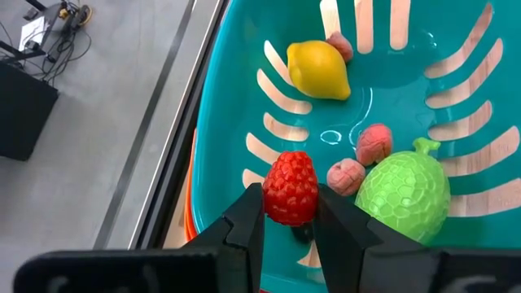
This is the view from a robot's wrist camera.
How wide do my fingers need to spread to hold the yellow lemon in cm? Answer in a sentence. The yellow lemon is approximately 4.4 cm in width.
